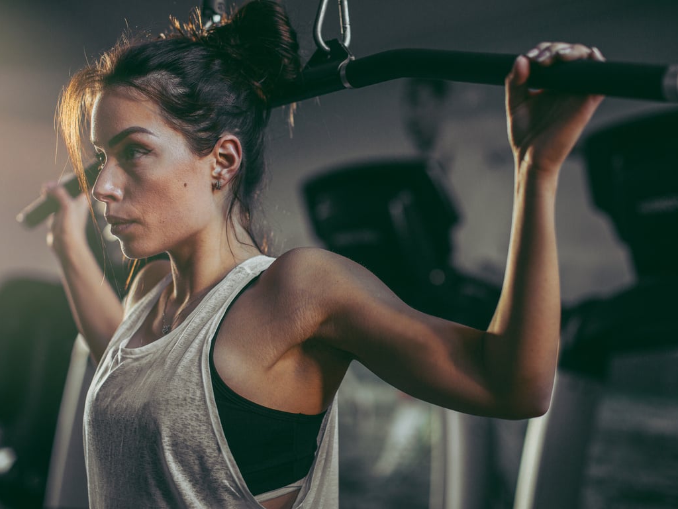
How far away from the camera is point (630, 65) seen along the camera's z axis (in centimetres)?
38

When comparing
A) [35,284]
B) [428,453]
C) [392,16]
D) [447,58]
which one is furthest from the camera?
[428,453]

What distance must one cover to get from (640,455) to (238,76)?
300cm

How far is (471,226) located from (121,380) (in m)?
2.71

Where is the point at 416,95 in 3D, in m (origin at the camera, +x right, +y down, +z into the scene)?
(0.30, -0.63, 2.30)

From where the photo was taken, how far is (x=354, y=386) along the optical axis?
3.42m

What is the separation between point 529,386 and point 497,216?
2815mm

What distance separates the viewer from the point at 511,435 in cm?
285

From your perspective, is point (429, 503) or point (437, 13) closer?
point (437, 13)

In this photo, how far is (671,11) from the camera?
211 cm

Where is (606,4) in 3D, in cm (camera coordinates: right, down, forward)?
(99, -92, 216)

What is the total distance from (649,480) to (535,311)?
270cm

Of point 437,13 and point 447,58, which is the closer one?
point 447,58

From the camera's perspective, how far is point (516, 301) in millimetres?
459

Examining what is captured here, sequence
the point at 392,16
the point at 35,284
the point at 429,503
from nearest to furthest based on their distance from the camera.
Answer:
the point at 392,16
the point at 35,284
the point at 429,503

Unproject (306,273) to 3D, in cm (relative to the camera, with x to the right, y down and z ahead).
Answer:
(-3, 2, 60)

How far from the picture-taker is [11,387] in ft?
5.28

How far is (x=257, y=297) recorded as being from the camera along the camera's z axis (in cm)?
64

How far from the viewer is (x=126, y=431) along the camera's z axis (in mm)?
623

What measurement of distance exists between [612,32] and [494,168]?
0.98m

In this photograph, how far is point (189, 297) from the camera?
73 centimetres

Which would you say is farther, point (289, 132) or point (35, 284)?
point (35, 284)

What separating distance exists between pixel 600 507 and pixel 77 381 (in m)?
2.14
